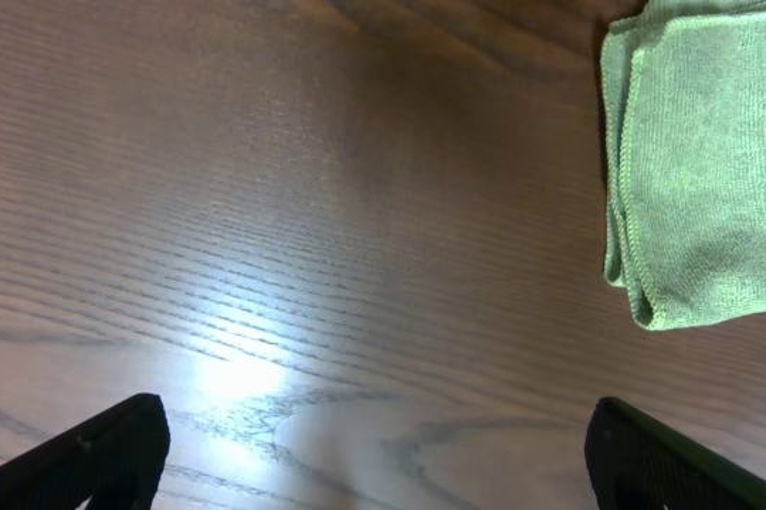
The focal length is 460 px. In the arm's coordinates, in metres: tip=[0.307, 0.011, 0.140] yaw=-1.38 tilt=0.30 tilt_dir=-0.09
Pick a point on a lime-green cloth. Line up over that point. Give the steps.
Lime-green cloth: pixel (714, 63)
Where the gripper would land: (346, 271)
Error right in the image ≈ 0.181 m
Error up in the image ≈ 0.107 m
Image right, in the arm's axes = (cos(yaw), sin(yaw)) = (cos(-1.38), sin(-1.38)) = (0.190, -0.982)
Image up, in the arm's axes = (-sin(yaw), cos(yaw)) = (0.982, 0.190)
Move = error right × image right + error up × image up = 0.181 × (0.190, -0.982) + 0.107 × (0.982, 0.190) = (0.139, -0.157) m
Goal = tip + move = (0.307, 0.011) + (0.139, -0.157) = (0.446, -0.146) m
Length of the move = √(0.139² + (-0.157)²) = 0.210 m
Lined up to begin with (within 0.02 m)? 0.210 ≥ 0.02, so no
